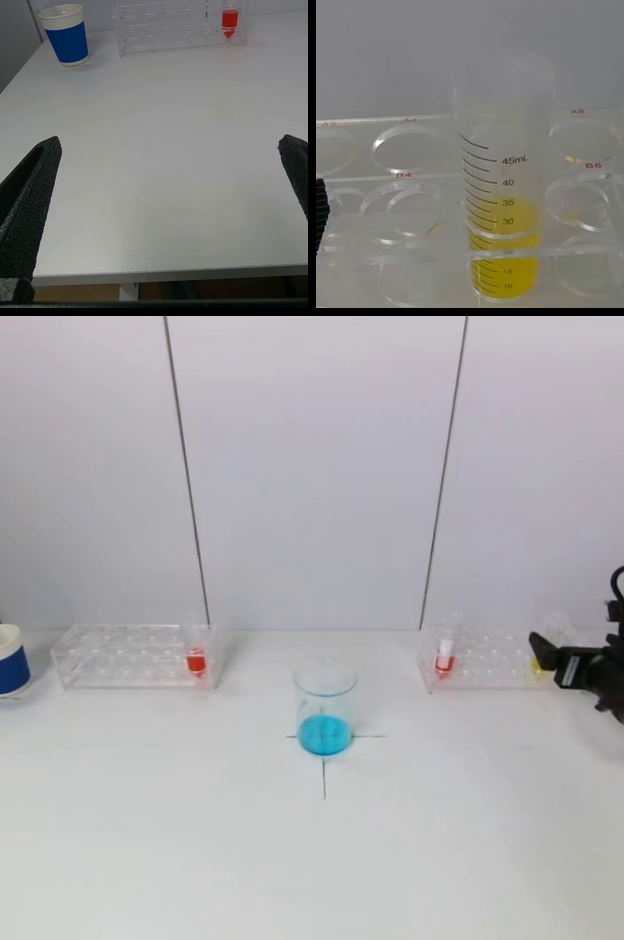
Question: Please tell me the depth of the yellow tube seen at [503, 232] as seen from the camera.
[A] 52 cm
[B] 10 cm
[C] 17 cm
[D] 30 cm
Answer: C

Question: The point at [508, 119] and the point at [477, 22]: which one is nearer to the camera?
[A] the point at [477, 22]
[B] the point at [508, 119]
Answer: B

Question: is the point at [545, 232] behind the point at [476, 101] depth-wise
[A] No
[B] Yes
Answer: B

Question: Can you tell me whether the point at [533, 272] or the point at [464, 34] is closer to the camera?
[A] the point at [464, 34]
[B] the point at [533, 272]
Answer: B

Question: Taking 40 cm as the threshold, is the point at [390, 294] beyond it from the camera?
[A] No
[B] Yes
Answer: A

